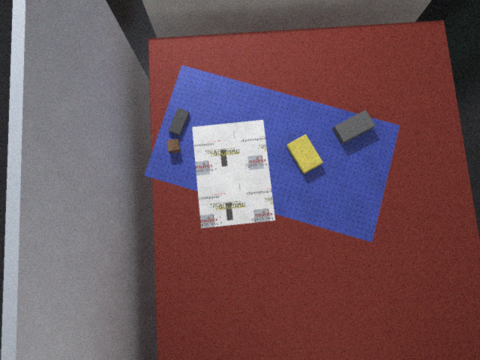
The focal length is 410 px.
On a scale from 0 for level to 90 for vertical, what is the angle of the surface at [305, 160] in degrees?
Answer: 0
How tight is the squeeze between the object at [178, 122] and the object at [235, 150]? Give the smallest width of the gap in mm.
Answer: 22
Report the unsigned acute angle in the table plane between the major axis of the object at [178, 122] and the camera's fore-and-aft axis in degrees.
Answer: 22
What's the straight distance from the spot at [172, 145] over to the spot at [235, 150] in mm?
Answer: 181
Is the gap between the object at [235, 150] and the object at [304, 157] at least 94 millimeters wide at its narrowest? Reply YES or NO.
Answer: NO
